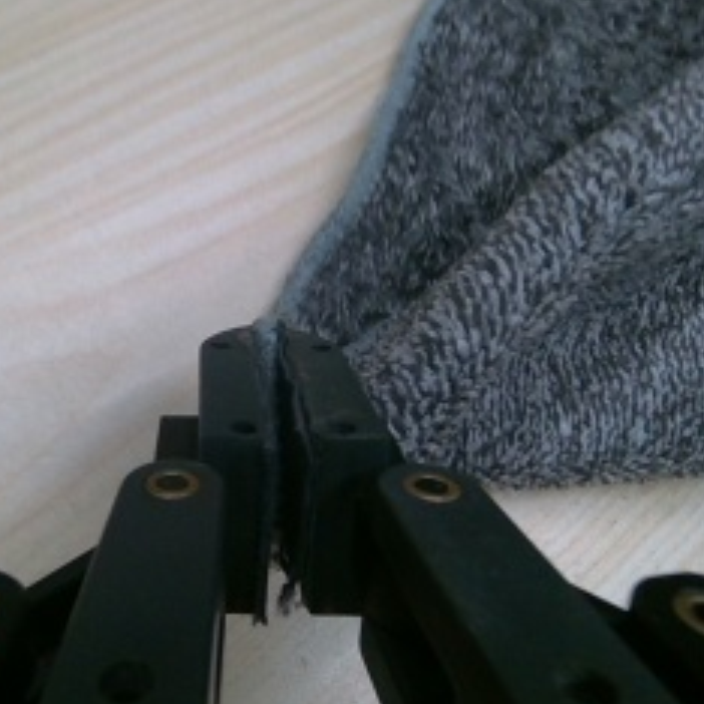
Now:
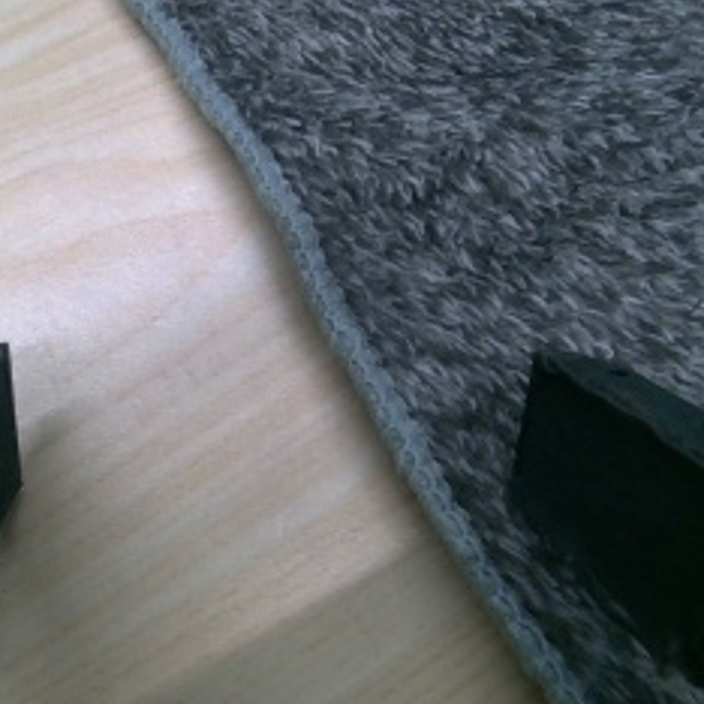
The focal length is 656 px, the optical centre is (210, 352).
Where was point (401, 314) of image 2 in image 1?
moved
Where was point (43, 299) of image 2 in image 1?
out of view
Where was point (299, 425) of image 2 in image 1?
hidden
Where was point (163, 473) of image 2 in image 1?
hidden
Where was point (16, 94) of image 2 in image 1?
out of view
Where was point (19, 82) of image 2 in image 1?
out of view
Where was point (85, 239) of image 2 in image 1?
out of view
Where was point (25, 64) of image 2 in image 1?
out of view
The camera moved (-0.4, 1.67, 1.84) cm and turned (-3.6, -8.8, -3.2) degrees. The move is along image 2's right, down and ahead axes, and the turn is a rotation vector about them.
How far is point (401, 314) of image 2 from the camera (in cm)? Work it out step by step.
Same point in image 1: it moved, so can't triangulate
Depth by eye ≈ 9.8 cm
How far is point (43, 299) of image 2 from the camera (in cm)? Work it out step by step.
Same point in image 1: out of view, so can't triangulate
Depth by eye ≈ 11.6 cm
